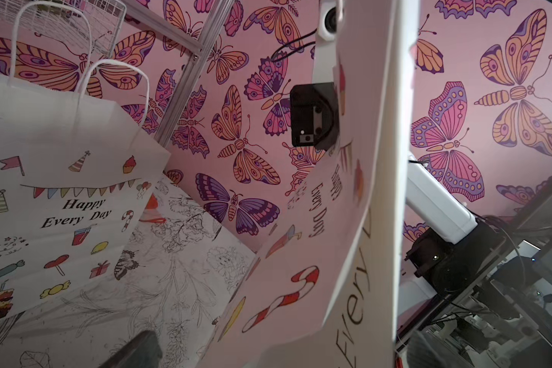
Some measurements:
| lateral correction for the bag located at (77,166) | 0.245m to the left |
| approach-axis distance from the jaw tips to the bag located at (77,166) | 0.225m |
